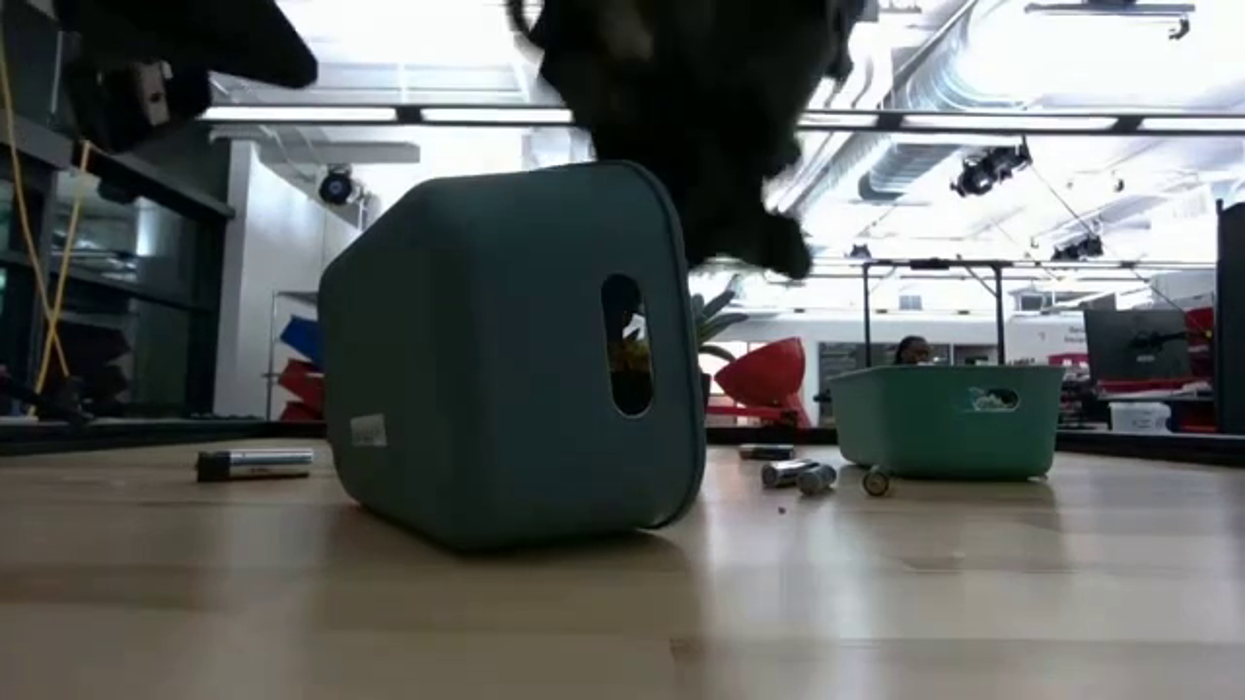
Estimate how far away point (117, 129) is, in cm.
28.2
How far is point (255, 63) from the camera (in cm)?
22.4
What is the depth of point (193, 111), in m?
0.302
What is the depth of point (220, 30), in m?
0.215
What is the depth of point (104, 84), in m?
0.271
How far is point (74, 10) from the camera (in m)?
0.217
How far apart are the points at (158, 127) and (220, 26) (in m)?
0.106
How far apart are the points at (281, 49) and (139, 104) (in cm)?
11.6
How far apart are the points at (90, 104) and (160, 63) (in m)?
0.047
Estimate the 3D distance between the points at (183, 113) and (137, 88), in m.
0.020
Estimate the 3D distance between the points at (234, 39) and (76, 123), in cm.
11.1
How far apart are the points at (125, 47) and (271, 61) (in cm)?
5.5
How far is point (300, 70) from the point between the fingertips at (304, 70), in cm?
0.4
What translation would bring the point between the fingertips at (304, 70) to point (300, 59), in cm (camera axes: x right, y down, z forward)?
0.1, -0.2, -0.4
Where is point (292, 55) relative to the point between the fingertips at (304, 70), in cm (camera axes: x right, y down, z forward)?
-0.1, -0.3, -0.6
